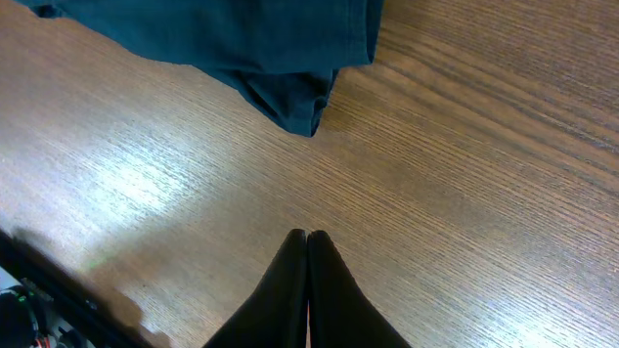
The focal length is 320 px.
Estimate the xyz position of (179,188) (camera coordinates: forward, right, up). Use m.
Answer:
(0.277, -0.114, -0.012)

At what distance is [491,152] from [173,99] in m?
0.244

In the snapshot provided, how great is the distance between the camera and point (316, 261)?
0.239 ft

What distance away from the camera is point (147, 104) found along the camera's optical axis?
0.909ft

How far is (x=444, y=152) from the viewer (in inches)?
8.06

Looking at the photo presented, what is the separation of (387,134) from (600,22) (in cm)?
12.6

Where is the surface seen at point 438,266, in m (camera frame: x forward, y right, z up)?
(0.215, 0.088, -0.063)

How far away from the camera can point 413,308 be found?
0.225m

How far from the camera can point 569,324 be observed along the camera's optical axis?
195 mm

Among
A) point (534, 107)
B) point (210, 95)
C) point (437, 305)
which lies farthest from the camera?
point (210, 95)

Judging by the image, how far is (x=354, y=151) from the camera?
0.224 m

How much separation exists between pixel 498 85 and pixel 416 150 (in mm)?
61

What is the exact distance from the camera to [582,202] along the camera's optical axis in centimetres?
18.4

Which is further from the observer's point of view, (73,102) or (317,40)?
(73,102)

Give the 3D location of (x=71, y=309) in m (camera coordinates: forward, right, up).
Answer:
(0.327, -0.248, -0.141)

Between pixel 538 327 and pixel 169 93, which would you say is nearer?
pixel 538 327

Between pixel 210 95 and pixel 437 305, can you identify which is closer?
pixel 437 305

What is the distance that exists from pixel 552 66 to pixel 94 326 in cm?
44.2

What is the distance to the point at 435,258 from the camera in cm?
21.5

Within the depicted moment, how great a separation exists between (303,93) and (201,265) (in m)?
0.176

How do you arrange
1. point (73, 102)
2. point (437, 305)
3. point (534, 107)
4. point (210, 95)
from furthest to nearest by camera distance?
point (73, 102), point (210, 95), point (437, 305), point (534, 107)

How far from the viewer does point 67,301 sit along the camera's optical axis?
13.07 inches

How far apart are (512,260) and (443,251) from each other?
0.134 feet
